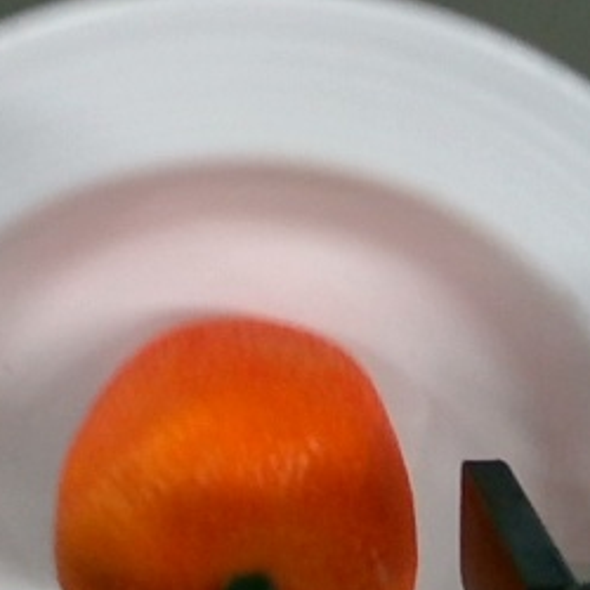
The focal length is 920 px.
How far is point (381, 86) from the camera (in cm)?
16.5
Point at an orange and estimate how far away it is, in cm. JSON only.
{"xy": [234, 532], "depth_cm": 14.5}
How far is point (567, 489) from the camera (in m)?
0.191
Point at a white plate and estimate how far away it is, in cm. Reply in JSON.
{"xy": [350, 161], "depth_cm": 17.2}
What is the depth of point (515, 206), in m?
0.172
